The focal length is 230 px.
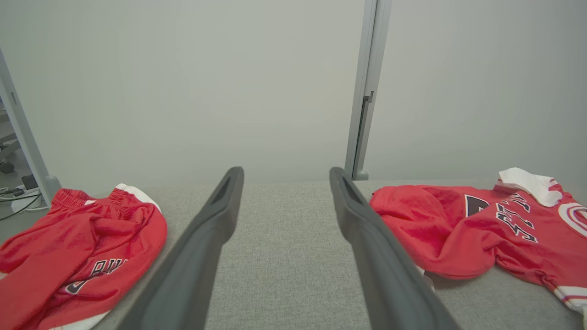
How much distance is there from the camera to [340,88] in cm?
63.8

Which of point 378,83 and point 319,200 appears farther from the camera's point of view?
point 378,83

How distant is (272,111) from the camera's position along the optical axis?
25.65 inches

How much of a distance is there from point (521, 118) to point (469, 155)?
193 millimetres

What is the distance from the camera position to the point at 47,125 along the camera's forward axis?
627 millimetres

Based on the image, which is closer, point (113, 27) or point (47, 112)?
point (113, 27)

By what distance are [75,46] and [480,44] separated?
1093 millimetres

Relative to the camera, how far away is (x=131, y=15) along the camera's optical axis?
53.4 centimetres

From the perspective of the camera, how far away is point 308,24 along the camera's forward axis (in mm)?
569

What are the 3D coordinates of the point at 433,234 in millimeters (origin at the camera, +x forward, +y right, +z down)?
(258, 164, 88)

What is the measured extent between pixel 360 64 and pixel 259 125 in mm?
332

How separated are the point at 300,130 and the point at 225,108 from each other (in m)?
0.23

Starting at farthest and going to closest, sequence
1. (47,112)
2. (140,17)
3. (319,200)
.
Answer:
(47,112) > (140,17) > (319,200)

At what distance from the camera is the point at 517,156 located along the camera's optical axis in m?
0.75

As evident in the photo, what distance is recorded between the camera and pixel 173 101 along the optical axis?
2.050ft

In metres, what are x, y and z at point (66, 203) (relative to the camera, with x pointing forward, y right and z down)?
(0.322, -0.341, 0.066)

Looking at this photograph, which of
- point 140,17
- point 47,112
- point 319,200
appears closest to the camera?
point 319,200

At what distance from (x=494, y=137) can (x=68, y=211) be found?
1068 millimetres

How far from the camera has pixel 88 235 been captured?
0.24 metres

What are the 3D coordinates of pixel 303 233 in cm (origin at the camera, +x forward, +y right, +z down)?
(29.9, 1.4, 9.9)

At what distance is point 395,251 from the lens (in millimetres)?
65

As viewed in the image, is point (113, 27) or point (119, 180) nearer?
point (113, 27)

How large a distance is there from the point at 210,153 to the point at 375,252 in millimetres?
689
